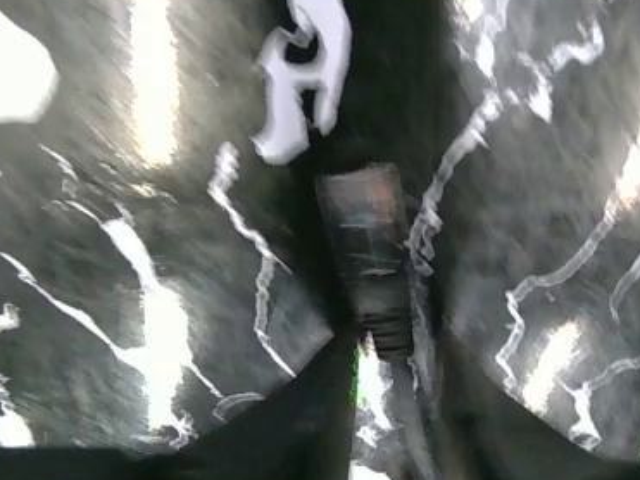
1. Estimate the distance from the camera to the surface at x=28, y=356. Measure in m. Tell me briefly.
Roughly 0.153 m from the viewpoint.
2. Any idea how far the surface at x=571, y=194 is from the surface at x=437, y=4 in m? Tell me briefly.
Approximately 0.047 m.
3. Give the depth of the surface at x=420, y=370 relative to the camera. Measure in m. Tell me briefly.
Roughly 0.157 m from the viewpoint.
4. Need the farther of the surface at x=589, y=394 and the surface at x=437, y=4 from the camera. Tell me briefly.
The surface at x=589, y=394, by depth.
